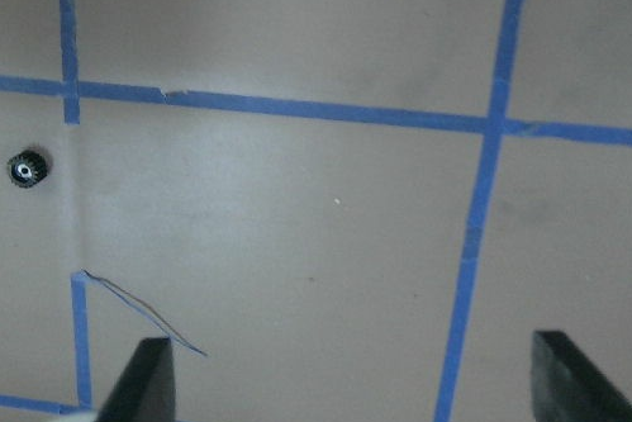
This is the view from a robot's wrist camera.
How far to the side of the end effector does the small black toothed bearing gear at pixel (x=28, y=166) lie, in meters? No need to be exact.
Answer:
0.18 left
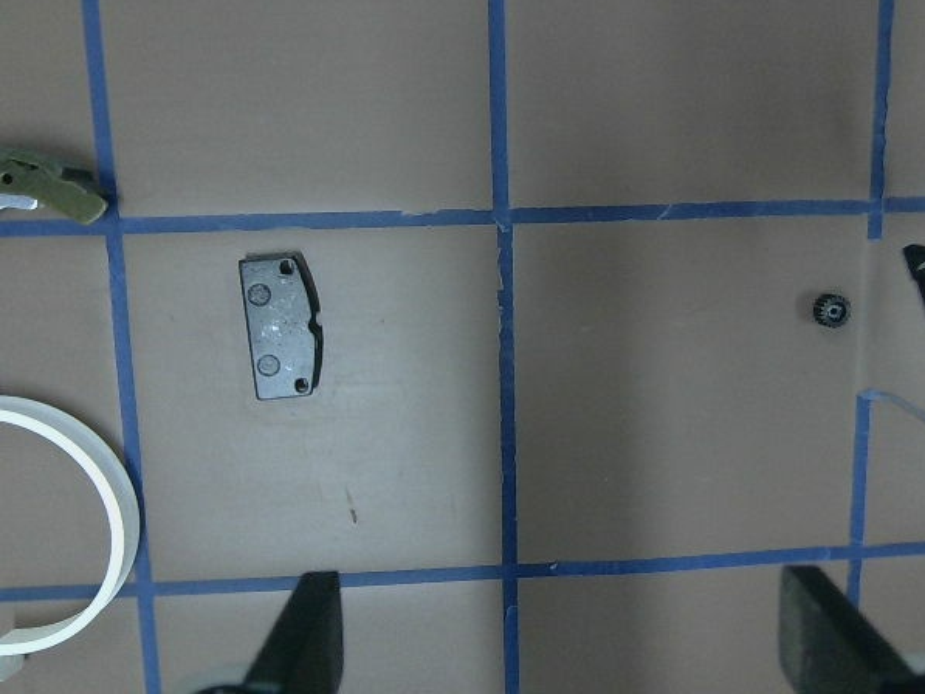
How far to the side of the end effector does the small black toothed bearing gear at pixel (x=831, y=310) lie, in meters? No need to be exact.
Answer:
0.20 right
